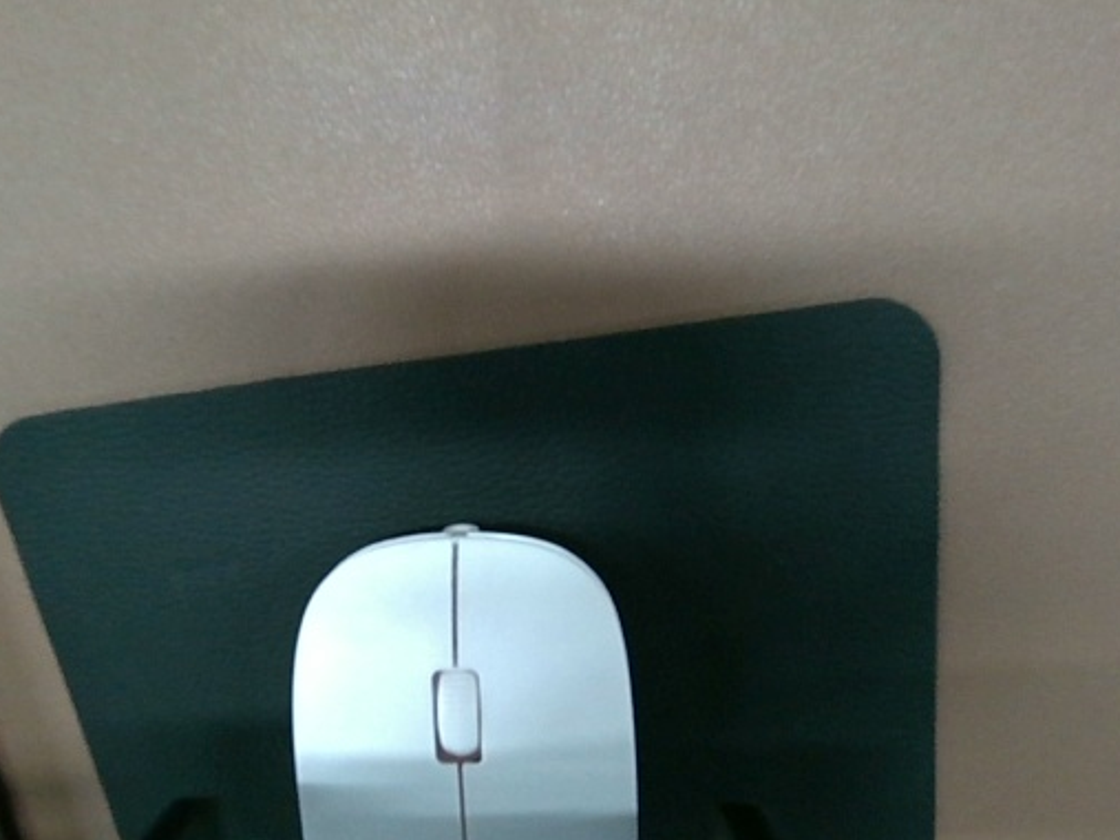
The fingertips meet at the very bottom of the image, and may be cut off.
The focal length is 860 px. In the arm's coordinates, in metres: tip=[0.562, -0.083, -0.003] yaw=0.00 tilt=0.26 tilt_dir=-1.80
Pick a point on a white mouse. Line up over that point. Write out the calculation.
White mouse: pixel (465, 768)
Spot straight below the gripper: (467, 824)
Gap right in the picture ≈ 0.001 m
Gap up in the picture ≈ 0.020 m
Picture right, in the arm's axes = (cos(yaw), sin(yaw)) = (cos(0.00), sin(0.00)) = (1.000, 0.000)
Picture up, in the arm's axes = (-sin(yaw), cos(yaw)) = (0.000, 1.000)
Move = gap right * picture right + gap up * picture up = 0.001 * (1.000, 0.000) + 0.020 * (0.000, 1.000) = (0.001, 0.020) m
Goal = tip + move = (0.562, -0.083) + (0.001, 0.020) = (0.563, -0.063) m
Length of the move = sqrt(0.001^2 + 0.020^2) = 0.02002 m
Already lined up (within 0.02 m)? 0.02002 >= 0.02, so no
